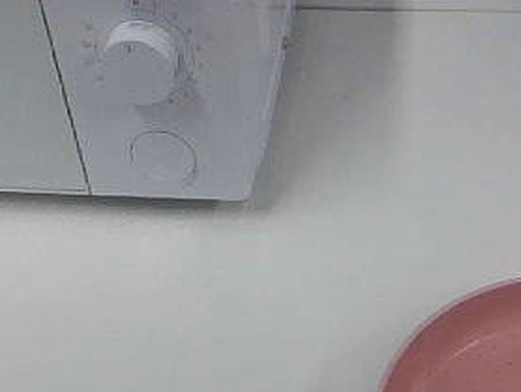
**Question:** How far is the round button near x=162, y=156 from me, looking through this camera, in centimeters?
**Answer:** 50.4 cm

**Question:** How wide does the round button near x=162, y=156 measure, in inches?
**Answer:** 1.4 in

